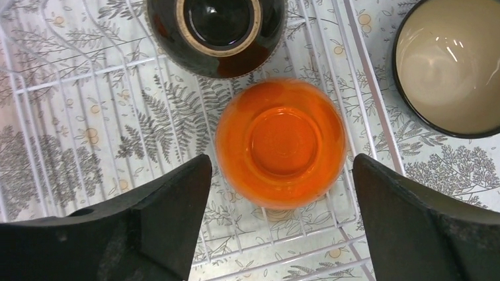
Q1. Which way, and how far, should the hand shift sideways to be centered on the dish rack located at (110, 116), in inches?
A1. Looks like 6.7 in left.

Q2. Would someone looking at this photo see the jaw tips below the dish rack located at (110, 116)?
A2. Yes.

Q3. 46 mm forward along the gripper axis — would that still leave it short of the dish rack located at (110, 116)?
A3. Yes

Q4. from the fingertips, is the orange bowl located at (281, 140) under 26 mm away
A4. No

